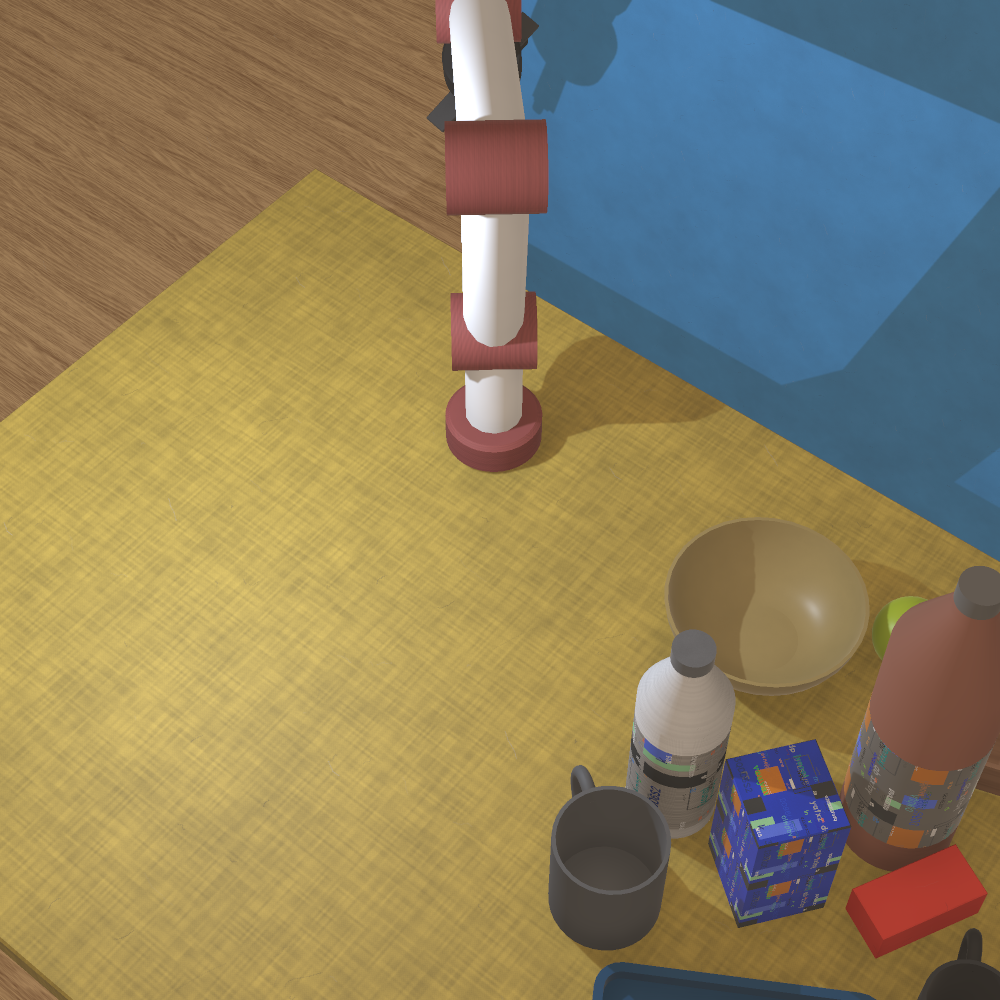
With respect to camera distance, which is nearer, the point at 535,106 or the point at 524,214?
the point at 524,214

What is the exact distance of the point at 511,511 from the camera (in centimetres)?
154.1

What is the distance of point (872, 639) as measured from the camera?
1.43 metres

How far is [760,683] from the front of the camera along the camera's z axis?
1370mm

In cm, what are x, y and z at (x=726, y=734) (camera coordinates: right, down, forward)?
(15.8, 16.3, 126.2)

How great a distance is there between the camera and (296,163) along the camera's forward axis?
105.93 inches

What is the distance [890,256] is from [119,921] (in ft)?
3.03

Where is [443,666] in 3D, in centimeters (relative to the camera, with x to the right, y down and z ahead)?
(-4.5, 13.3, 144.8)

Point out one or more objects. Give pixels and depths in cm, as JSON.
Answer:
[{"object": "bottle", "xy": [682, 733], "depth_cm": 123.8}]

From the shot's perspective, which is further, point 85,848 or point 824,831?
point 85,848

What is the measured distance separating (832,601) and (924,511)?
1.647ft

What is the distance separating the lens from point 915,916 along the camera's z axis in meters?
1.28

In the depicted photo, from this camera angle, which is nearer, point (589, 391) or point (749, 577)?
point (749, 577)

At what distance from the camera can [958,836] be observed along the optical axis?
1.36 m

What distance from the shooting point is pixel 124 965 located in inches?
51.04

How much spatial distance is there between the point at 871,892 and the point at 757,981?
0.10 metres

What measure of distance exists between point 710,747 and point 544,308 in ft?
1.84

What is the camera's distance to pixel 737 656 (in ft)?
4.75
